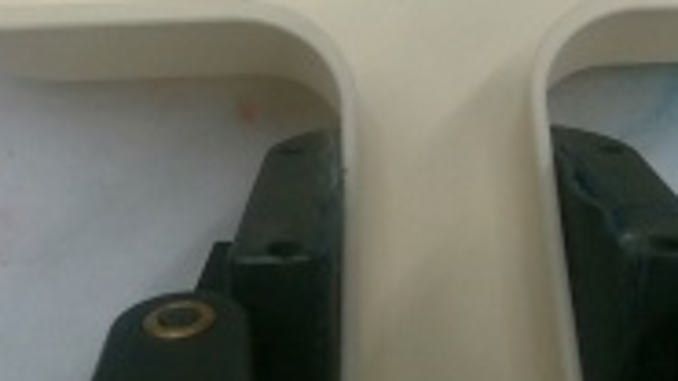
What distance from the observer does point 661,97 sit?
12.7cm

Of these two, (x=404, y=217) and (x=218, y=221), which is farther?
(x=218, y=221)

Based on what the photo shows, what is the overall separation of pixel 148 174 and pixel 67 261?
0.019m

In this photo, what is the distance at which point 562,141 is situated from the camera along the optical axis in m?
0.102

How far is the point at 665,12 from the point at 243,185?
6.7 cm

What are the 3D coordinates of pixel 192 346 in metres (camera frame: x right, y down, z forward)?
(-0.013, 0.014, 0.071)

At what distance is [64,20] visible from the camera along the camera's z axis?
0.332ft

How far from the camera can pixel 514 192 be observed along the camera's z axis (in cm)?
10.7

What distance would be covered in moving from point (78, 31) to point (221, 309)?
47 mm

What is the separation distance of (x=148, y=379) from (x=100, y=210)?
68 mm

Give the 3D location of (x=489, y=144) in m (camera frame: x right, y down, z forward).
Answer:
(0.021, -0.006, 0.110)

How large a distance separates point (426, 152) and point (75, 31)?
0.157 ft

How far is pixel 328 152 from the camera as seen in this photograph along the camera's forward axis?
0.335ft

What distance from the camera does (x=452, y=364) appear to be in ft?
0.327

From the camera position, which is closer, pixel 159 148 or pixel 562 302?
pixel 562 302

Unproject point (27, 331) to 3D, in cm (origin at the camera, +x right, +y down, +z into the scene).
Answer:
(-4.8, 2.2, 12.6)

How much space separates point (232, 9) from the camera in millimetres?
100

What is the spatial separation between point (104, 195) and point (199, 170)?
0.052ft

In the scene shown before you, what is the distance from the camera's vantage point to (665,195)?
3.34 inches

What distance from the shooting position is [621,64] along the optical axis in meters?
0.126
